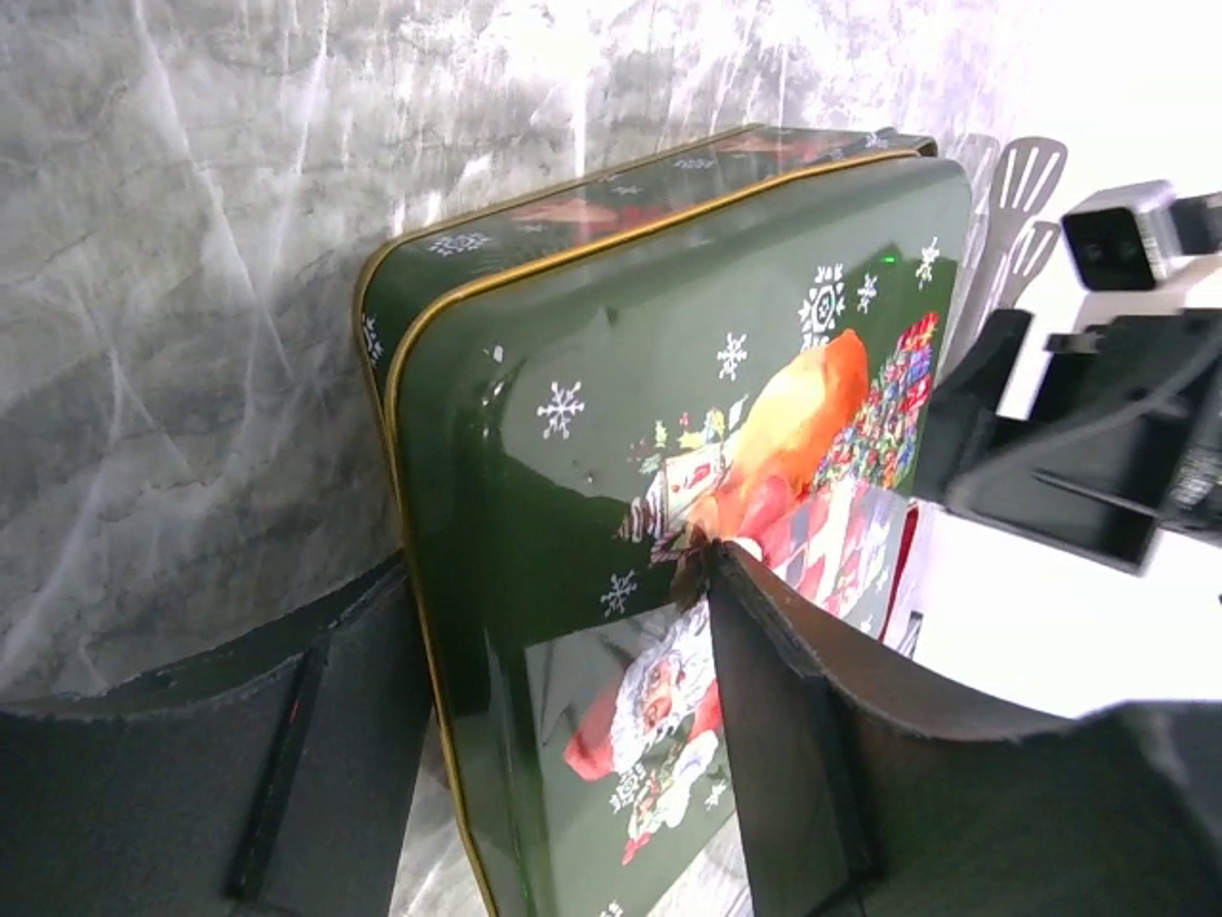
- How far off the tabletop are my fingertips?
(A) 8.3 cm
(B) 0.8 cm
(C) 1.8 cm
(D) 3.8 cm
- D
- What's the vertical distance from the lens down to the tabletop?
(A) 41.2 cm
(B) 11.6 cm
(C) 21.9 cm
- B
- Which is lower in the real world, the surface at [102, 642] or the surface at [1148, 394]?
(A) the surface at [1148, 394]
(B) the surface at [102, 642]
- B
